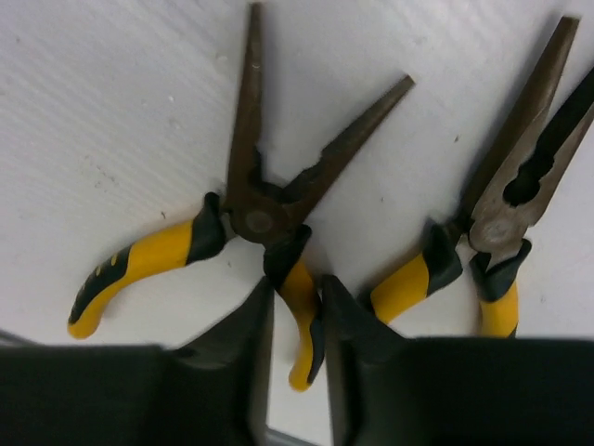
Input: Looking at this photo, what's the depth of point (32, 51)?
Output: Estimated at 9.7 centimeters.
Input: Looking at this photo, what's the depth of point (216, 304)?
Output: Estimated at 16.0 centimeters.
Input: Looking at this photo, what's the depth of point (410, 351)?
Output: Estimated at 4.0 centimeters.
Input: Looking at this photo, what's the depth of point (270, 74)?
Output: Estimated at 10.0 centimeters.
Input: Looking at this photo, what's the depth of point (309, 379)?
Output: Estimated at 16.5 centimeters.
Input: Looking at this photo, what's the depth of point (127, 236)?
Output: Estimated at 13.7 centimeters.
